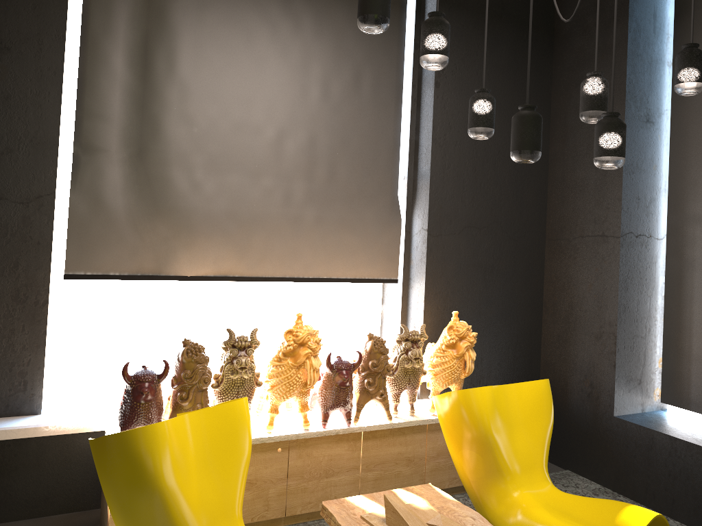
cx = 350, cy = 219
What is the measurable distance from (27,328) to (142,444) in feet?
4.90

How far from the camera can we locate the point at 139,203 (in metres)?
3.56

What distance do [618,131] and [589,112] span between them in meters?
22.9

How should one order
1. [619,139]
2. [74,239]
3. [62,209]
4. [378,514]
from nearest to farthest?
[619,139], [378,514], [74,239], [62,209]

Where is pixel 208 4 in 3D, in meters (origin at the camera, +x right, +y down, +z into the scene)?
(-0.88, -1.32, 3.73)

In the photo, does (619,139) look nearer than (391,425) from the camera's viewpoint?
Yes

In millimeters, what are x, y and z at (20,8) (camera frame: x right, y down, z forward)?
(-1786, -1138, 3275)

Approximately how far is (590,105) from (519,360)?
7.93 ft

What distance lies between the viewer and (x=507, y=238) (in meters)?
4.54

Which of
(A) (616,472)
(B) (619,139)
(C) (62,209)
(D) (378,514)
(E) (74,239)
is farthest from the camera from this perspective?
(A) (616,472)

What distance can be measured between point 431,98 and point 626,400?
2.47 metres

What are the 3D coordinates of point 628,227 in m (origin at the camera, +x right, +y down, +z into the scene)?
(1.90, 0.05, 4.15)

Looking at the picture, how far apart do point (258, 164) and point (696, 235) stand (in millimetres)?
2965

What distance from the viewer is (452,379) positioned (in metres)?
3.75

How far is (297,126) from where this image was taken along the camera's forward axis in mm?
4016

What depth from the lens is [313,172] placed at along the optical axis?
4066 millimetres

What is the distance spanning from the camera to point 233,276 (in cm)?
382

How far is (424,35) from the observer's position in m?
2.53

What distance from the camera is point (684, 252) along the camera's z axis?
4.15 meters

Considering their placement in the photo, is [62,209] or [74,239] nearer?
[74,239]

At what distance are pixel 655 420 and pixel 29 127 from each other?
4259mm

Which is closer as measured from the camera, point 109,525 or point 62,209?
point 109,525

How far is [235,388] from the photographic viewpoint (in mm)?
3195
